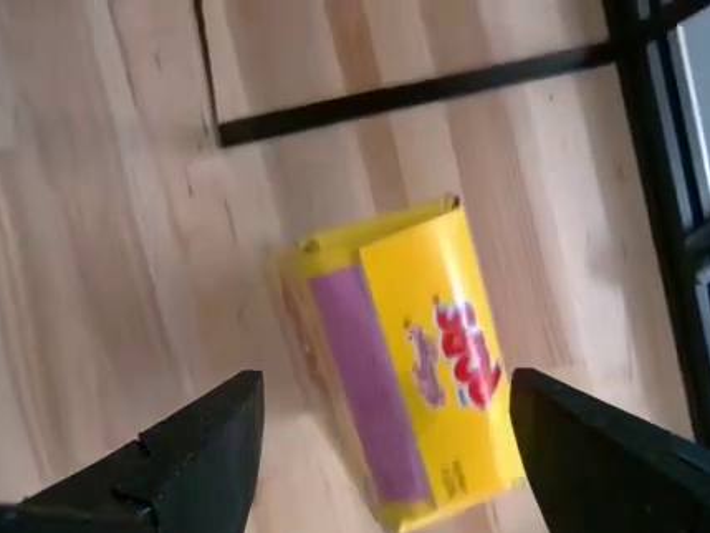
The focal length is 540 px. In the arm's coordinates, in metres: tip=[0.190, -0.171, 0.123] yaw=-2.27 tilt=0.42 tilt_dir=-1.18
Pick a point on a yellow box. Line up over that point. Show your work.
Yellow box: at (416, 381)
Spot straight below the gripper: (384, 383)
Gap right in the picture ~ 0.007 m
Gap up in the picture ~ 0.001 m
Picture right, in the arm's axes = (cos(yaw), sin(yaw)) = (cos(-2.27), sin(-2.27)) = (-0.644, -0.765)
Picture up, in the arm's axes = (-sin(yaw), cos(yaw)) = (0.765, -0.644)
Move = gap right * picture right + gap up * picture up = 0.007 * (-0.644, -0.765) + 0.001 * (0.765, -0.644) = (-0.004, -0.006) m
Target = tip + move = (0.190, -0.171) + (-0.004, -0.006) = (0.186, -0.177) m
Distance to move = sqrt((-0.004)**2 + (-0.006)**2) = 0.007 m
Already lined up (within 0.02 m)? 0.007 < 0.02, so yes
